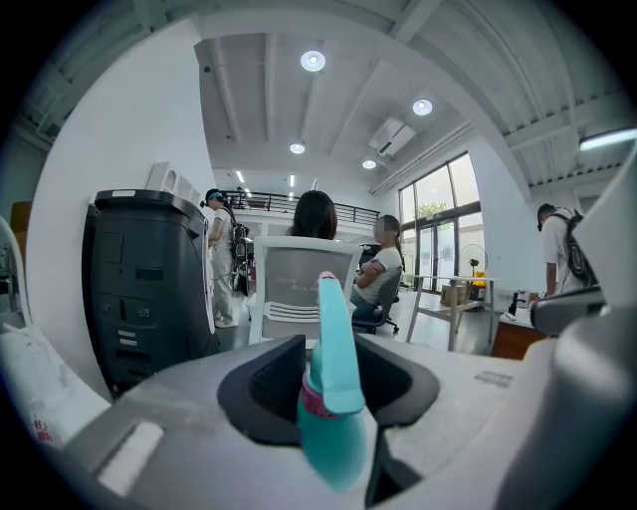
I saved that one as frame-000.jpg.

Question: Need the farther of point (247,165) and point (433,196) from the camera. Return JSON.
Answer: {"answer": "point (247,165)"}

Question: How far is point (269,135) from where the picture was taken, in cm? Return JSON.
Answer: {"answer_cm": 427}

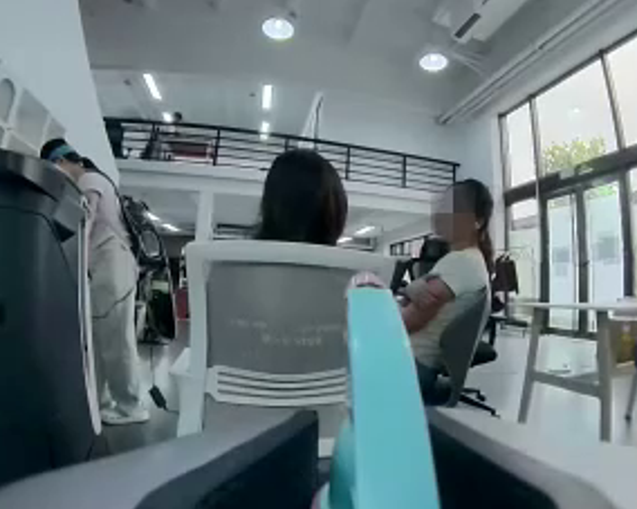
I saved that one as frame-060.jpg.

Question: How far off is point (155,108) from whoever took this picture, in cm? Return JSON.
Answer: {"answer_cm": 570}

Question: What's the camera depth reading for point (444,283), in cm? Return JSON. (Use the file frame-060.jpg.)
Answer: {"answer_cm": 100}

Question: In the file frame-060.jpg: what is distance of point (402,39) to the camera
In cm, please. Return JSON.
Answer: {"answer_cm": 494}

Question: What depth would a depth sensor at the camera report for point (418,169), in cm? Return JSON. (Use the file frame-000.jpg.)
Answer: {"answer_cm": 387}

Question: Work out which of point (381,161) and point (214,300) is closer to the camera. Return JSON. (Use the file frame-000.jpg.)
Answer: {"answer": "point (214,300)"}

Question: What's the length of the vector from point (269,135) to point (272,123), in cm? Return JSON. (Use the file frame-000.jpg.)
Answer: {"answer_cm": 55}

